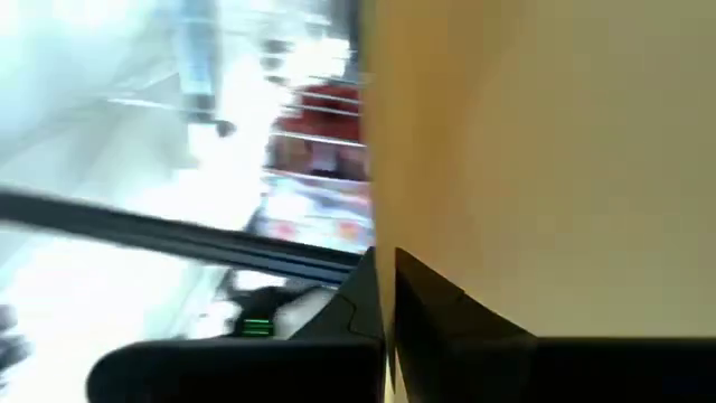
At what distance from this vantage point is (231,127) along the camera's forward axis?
94.90 inches

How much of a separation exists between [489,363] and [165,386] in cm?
3.7

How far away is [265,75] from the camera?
92.61 inches

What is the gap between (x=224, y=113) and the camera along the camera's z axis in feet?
7.845

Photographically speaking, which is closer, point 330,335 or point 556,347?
point 556,347

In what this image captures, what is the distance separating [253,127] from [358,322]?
2506 mm

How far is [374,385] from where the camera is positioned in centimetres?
3.6

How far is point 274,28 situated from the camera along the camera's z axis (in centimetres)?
228.8

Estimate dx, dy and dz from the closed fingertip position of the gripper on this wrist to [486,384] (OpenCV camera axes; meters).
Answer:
(0.006, 0.004, -0.063)

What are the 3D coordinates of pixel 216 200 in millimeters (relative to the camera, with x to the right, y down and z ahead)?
(-943, -16, 2434)

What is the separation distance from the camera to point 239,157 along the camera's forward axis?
2.422 m

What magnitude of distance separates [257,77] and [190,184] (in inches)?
32.92

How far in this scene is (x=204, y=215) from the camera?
243.9 cm

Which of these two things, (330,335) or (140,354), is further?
(330,335)

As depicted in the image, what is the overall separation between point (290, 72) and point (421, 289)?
8.074 feet

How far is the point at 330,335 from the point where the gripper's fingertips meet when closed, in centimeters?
5.3

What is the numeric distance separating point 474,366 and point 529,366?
1.4cm

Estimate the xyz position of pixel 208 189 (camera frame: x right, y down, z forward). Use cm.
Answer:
(-99.7, -9.1, 243.6)

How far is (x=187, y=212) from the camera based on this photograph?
244.0 centimetres

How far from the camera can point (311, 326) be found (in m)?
0.061

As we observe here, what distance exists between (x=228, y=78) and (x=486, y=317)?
257.7cm

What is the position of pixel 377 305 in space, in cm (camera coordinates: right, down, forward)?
(0.4, 1.9, 6.9)
